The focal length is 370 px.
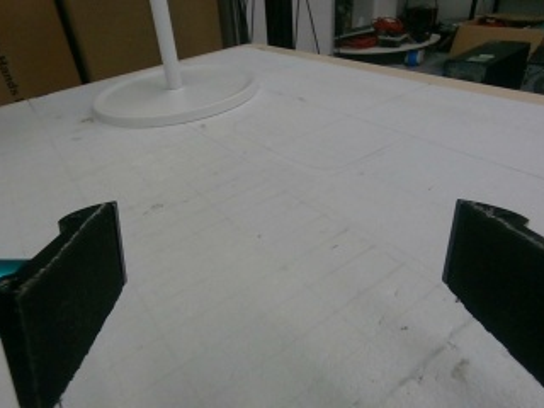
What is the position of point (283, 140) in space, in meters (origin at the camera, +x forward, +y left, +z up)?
(0.332, -0.009, 0.057)

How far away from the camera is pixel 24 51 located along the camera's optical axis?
1.08 meters

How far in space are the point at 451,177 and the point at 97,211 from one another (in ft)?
0.79

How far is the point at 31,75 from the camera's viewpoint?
43.84 inches

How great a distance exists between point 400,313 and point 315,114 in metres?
0.25

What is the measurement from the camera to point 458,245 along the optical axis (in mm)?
97

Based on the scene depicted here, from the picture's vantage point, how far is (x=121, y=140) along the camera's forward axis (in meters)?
0.37

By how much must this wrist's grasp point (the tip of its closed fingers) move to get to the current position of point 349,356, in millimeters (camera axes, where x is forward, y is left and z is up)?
(39, -31, -55)

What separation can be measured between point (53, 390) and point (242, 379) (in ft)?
0.31

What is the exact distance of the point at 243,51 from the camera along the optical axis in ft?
2.18

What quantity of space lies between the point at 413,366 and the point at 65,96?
0.57 m

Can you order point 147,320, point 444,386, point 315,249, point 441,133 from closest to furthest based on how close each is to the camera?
point 444,386 < point 147,320 < point 315,249 < point 441,133

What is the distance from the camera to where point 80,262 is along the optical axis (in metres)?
0.07

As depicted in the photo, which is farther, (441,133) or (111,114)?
(111,114)

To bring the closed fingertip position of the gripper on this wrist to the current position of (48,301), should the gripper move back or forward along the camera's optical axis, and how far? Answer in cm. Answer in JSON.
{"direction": "back", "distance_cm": 5.2}

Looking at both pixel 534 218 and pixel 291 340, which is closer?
pixel 291 340

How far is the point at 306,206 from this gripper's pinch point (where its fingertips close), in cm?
13.2

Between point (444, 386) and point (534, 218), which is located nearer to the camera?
point (444, 386)

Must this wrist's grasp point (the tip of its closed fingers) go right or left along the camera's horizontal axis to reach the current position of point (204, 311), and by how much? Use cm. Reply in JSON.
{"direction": "left", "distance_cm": 3.3}

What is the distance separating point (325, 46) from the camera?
6.565ft

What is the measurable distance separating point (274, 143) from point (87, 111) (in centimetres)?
27.8

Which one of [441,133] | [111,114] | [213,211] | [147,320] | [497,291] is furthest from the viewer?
[111,114]

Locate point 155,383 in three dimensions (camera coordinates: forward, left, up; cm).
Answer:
(14.5, 4.7, -7.2)

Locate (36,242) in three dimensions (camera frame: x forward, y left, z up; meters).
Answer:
(0.230, 0.154, -0.025)

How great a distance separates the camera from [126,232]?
0.23m

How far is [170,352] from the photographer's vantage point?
15.7 centimetres

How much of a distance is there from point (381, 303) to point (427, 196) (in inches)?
3.89
